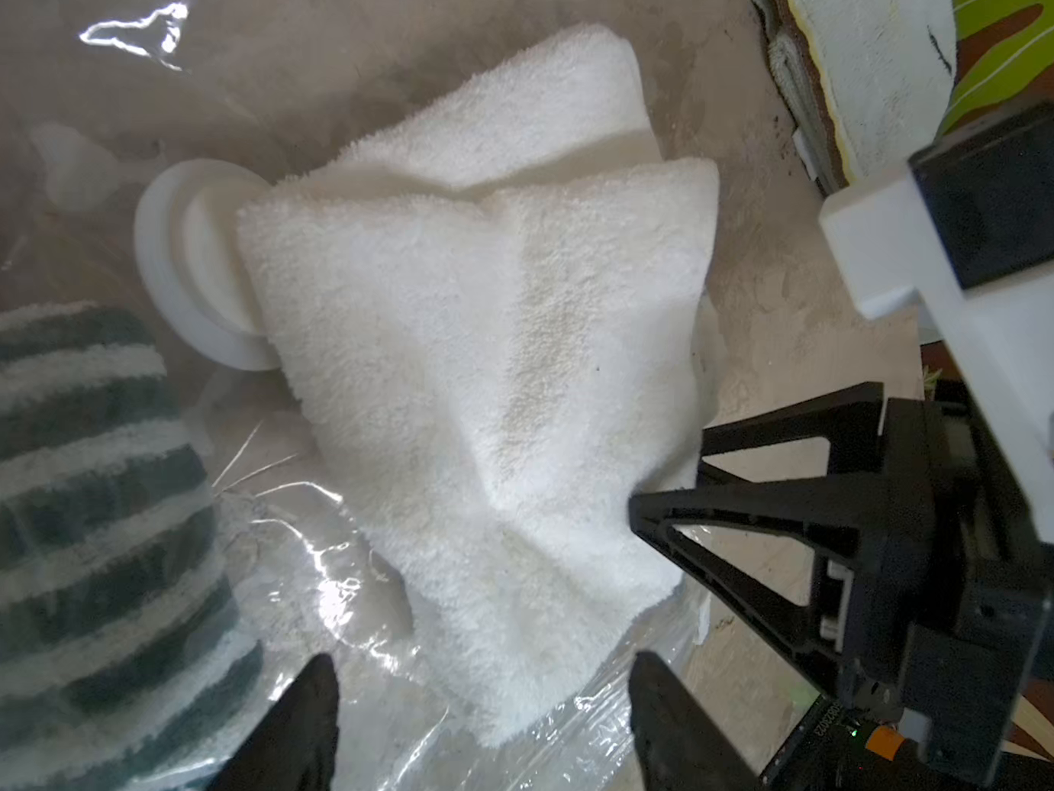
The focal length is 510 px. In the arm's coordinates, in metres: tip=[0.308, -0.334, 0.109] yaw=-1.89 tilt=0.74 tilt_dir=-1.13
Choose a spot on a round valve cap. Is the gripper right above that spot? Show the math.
Round valve cap: at (184, 276)
Going straight down, the gripper lands at: (339, 555)
Error right in the image ≈ -0.047 m
Error up in the image ≈ 0.078 m
Image right, in the arm's axes = (cos(yaw), sin(yaw)) = (cos(-1.89), sin(-1.89)) = (-0.314, -0.949)
Image up, in the arm's axes = (-sin(yaw), cos(yaw)) = (0.949, -0.314)
Move = error right × image right + error up × image up = -0.047 × (-0.314, -0.949) + 0.078 × (0.949, -0.314) = (0.089, 0.020) m
Goal = tip + move = (0.308, -0.334) + (0.089, 0.020) = (0.397, -0.314) m
Length of the move = √(0.089² + 0.020²) = 0.091 m
Lined up (within 0.02 m)? 0.091 ≥ 0.02, so no
